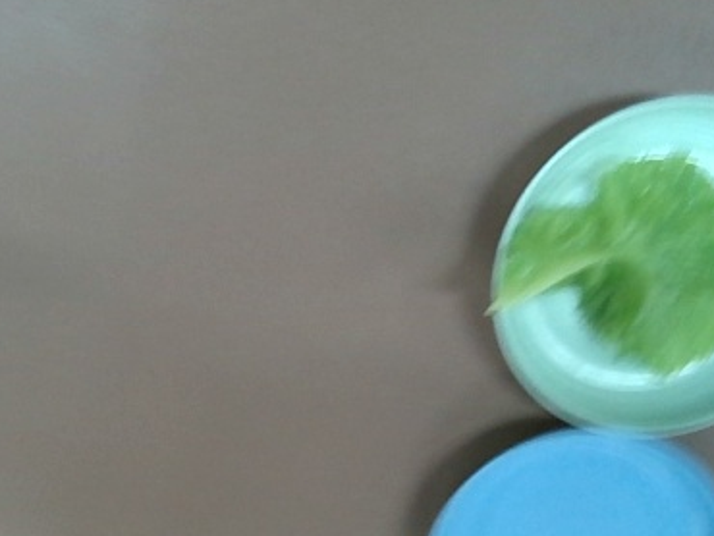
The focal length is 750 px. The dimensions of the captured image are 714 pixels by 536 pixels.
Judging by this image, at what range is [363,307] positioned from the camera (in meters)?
0.468

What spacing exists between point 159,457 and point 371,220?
0.208 m

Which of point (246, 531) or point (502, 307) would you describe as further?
point (246, 531)

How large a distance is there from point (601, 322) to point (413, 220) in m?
0.131

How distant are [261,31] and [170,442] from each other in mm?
261

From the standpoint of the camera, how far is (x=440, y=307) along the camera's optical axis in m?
0.473

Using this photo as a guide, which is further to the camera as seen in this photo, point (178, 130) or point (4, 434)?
point (4, 434)

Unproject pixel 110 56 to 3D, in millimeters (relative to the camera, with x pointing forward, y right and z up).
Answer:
(426, -141, 121)

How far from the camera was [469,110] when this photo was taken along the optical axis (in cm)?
45.0

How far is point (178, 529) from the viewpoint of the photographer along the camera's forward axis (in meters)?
0.490

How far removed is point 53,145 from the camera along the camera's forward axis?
0.433m

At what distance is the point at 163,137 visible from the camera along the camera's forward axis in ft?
1.436

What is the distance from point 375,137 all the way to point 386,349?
13.1cm

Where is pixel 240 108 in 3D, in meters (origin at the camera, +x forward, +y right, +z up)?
(0.438, -0.068, 0.092)

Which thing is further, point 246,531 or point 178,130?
point 246,531

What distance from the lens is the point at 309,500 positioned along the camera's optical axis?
493 mm

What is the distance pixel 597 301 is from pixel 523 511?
0.483 feet

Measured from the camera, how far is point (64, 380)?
1.514 feet

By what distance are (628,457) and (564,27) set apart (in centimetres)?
26.8

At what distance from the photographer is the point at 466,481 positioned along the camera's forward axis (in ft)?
1.546

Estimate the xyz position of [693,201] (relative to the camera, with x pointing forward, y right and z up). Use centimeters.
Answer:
(45.7, 19.4, 3.7)
